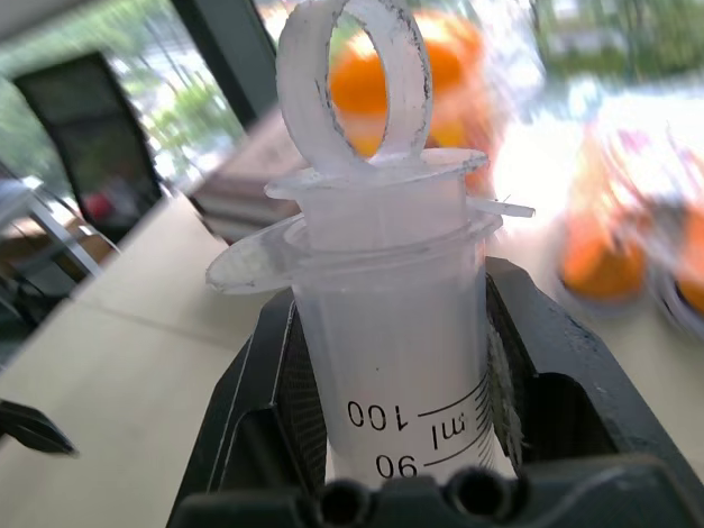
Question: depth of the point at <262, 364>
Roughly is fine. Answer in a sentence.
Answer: The scene depth at the point at <262, 364> is 7 cm.

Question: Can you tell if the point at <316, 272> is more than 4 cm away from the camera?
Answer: yes

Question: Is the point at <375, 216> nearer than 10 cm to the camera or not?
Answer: yes

